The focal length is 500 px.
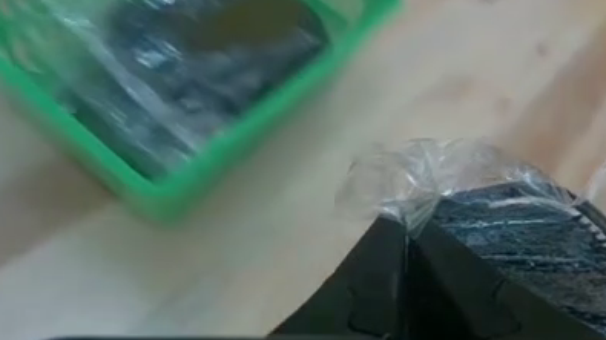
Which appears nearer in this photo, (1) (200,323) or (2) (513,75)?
(1) (200,323)

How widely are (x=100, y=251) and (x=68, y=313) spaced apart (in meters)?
0.023

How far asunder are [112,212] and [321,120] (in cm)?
10.3

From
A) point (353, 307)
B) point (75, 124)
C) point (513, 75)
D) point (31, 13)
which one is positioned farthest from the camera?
point (513, 75)

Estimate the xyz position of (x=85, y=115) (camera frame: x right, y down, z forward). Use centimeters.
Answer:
(-7.4, -1.9, 17.9)

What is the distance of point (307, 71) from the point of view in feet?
0.621

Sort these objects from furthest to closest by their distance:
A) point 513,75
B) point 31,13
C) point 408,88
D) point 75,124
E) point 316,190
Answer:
point 513,75 → point 408,88 → point 316,190 → point 31,13 → point 75,124

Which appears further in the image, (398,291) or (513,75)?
(513,75)

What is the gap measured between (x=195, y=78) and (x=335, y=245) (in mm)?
89

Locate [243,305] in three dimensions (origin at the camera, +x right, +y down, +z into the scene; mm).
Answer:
(-22, 51, 194)

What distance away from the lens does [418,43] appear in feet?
0.979

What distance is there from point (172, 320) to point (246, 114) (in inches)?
3.10

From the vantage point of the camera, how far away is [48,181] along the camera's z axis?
0.202 metres

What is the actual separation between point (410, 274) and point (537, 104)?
252mm

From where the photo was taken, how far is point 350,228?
0.221m

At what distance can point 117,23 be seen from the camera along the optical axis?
192 mm

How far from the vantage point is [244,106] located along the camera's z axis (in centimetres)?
18.9

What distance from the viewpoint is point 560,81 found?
31.4cm

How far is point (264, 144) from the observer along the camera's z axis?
0.767ft

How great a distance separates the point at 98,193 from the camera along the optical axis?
204 millimetres

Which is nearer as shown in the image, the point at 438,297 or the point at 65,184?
the point at 438,297

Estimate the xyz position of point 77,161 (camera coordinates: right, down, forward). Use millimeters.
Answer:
(-88, -4, 208)

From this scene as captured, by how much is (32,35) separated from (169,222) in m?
0.083
